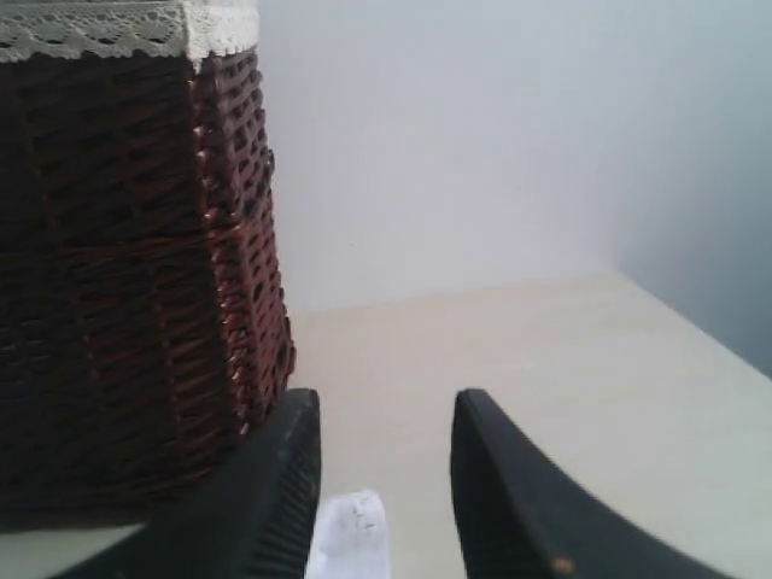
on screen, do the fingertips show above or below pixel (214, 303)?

Below.

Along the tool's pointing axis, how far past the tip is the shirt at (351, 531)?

7.8 inches.

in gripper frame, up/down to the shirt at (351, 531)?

Down 8.6 inches.

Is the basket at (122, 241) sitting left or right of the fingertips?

Left.

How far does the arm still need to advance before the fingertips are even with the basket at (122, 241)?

8.7 inches.

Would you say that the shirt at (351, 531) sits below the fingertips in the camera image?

Yes.

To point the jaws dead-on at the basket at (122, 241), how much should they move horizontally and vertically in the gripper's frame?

Left 5.8 inches; down 1.3 inches.

